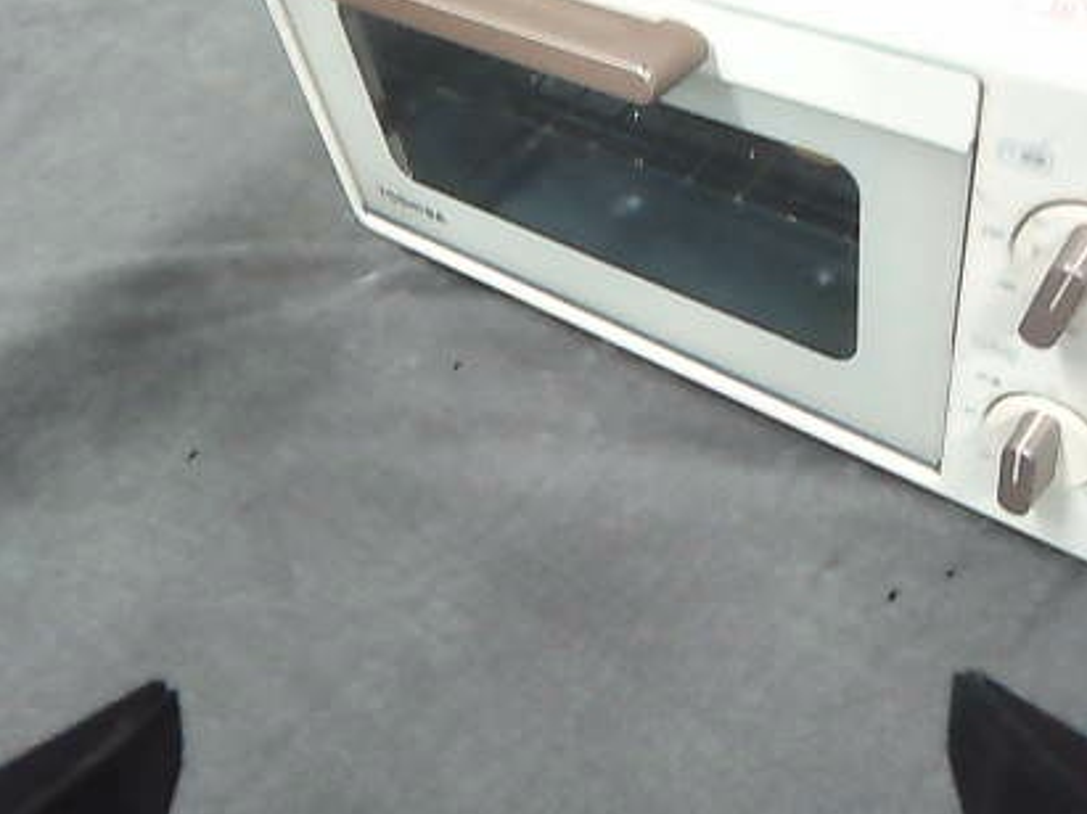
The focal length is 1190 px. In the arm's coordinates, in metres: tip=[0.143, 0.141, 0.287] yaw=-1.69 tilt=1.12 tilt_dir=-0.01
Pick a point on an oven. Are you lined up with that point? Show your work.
Oven: at (755, 141)
Where the gripper would land, going straight down: below the picture
Gap right in the picture ≈ 0.034 m
Gap up in the picture ≈ 0.247 m
Picture right, in the arm's axes = (cos(yaw), sin(yaw)) = (cos(-1.69), sin(-1.69)) = (-0.119, -0.993)
Picture up, in the arm's axes = (-sin(yaw), cos(yaw)) = (0.993, -0.119)
Move = gap right × picture right + gap up × picture up = 0.034 × (-0.119, -0.993) + 0.247 × (0.993, -0.119) = (0.241, -0.063) m
Target = tip + move = (0.143, 0.141) + (0.241, -0.063) = (0.384, 0.078) m
Distance to move = √(0.241² + (-0.063)²) = 0.249 m
Lined up (within 0.02 m)? 0.249 ≥ 0.02, so no
